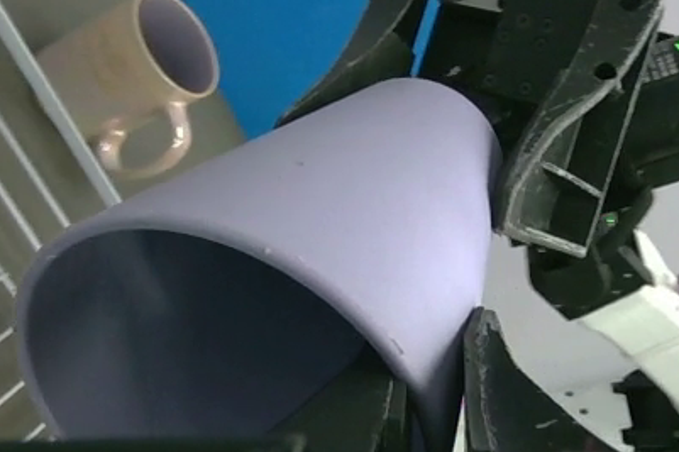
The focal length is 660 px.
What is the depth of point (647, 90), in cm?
31.3
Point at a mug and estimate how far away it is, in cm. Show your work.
Position in the image: (143, 60)
Edges: (103, 16), (187, 151)
Apparent size = √((187 - 103)² + (151 - 16)²) = 159 px
Actual size ≈ 11.3 cm
Distance = focal length × actual size / apparent size = 660 × 11.3 / 159 = 46.9 cm
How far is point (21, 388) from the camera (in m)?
0.429
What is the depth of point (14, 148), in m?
0.470
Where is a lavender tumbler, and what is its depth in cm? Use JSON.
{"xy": [204, 305], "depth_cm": 16.5}
